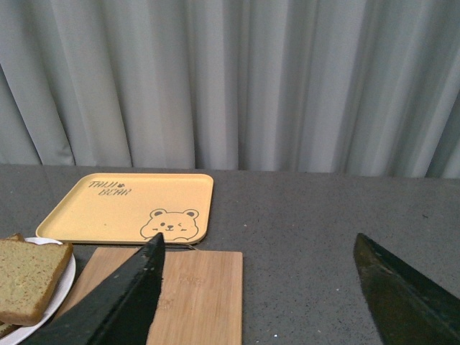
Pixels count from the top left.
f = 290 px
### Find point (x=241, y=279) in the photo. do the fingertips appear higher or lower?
higher

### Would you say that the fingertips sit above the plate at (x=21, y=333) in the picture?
yes

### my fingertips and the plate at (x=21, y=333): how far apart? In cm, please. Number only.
38.9

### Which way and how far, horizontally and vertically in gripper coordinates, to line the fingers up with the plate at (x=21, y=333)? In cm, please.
25.8 to the left, 26.4 down

